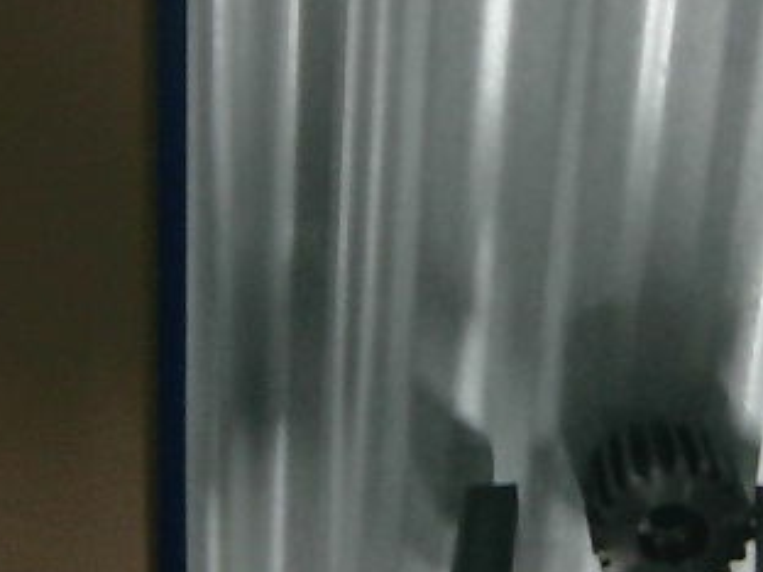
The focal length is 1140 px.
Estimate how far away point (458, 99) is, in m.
0.144
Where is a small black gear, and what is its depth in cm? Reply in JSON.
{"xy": [671, 514], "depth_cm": 15.2}
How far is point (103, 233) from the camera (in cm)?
14.9
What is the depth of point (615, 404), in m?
0.156
